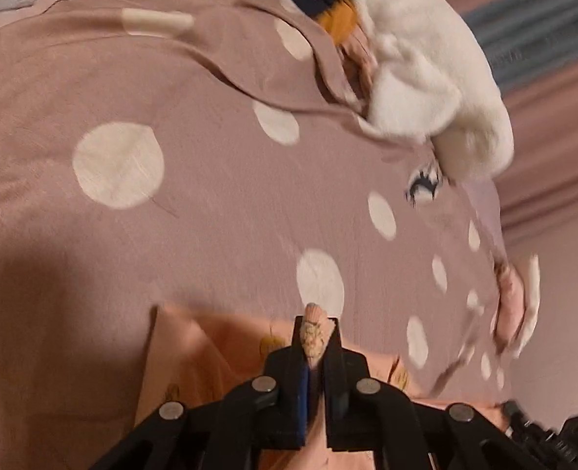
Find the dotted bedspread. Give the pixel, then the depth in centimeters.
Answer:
[204,224], 20.7 centimeters

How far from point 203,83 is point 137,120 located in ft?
0.288

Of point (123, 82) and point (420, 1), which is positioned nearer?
point (123, 82)

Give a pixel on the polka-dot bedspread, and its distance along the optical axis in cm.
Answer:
(126, 205), 16.9 cm

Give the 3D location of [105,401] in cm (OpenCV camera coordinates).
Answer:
(-10.0, 8.4, 11.7)

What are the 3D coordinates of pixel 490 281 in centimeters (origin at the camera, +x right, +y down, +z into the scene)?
(51.2, 11.4, 63.3)

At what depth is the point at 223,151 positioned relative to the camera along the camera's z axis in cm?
24.4

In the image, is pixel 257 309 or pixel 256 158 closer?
pixel 257 309

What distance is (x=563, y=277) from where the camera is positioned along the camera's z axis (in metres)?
1.056

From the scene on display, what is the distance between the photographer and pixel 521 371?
956 millimetres

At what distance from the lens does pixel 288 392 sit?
79 millimetres

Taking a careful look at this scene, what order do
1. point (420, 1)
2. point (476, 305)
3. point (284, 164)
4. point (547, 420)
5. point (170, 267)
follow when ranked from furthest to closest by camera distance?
point (547, 420) > point (476, 305) > point (420, 1) > point (284, 164) > point (170, 267)

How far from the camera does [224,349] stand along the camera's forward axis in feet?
0.570

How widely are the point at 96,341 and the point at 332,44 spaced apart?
0.440 meters

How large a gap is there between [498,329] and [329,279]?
2.379ft

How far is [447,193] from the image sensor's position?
1.789ft

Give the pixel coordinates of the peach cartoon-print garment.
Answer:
[204,352]

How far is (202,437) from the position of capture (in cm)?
6.4

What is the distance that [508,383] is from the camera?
702 millimetres

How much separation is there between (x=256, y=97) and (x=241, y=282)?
0.200 m
